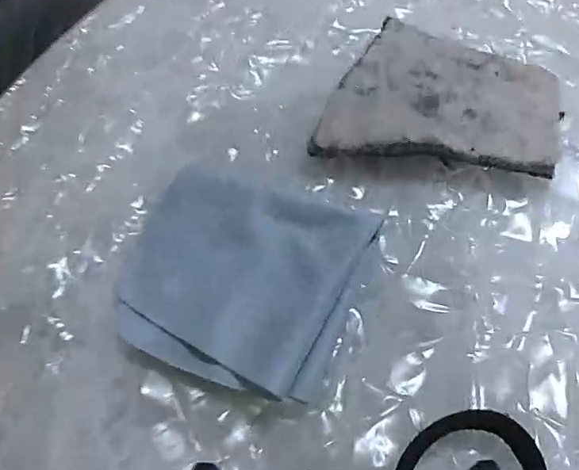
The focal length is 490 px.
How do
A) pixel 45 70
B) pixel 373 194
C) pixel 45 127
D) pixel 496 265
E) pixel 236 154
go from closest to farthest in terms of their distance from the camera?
1. pixel 496 265
2. pixel 373 194
3. pixel 236 154
4. pixel 45 127
5. pixel 45 70

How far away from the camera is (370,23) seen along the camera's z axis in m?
0.239

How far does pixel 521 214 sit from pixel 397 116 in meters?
0.061

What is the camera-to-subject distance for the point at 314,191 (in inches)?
7.27

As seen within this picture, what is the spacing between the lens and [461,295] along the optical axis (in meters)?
0.152

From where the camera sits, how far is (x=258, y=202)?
18.3 cm

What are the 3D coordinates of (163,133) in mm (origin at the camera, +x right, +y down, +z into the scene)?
(-59, -49, 221)

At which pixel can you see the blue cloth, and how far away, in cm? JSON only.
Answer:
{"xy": [248, 290], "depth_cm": 16.6}

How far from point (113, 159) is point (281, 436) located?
15.1cm

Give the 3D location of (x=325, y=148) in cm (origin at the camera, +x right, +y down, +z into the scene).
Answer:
(1.3, -3.4, 18.6)

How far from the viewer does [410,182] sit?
179 mm

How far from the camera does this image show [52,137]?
0.798 feet

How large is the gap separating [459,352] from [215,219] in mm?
101

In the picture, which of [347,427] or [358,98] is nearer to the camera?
[347,427]

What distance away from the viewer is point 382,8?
245 millimetres

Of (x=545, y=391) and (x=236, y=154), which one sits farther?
(x=236, y=154)

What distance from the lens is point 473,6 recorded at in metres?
0.238

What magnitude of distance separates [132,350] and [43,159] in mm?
133
